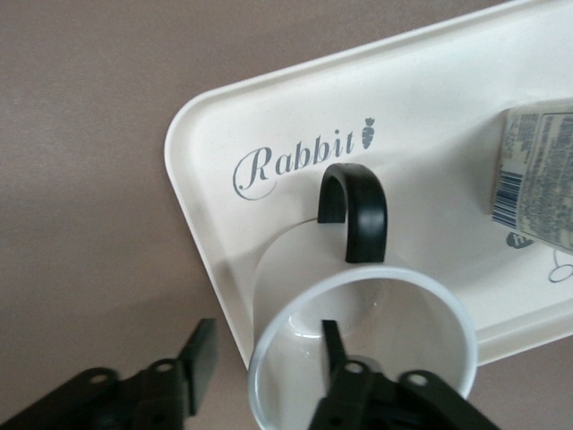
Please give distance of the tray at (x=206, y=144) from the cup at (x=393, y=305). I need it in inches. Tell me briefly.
Just about 5.5 in.
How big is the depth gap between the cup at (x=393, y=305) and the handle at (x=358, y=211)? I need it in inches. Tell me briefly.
I'd say 2.8 in.
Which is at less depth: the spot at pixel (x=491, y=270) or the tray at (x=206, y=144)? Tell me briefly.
Looks like the tray at (x=206, y=144).
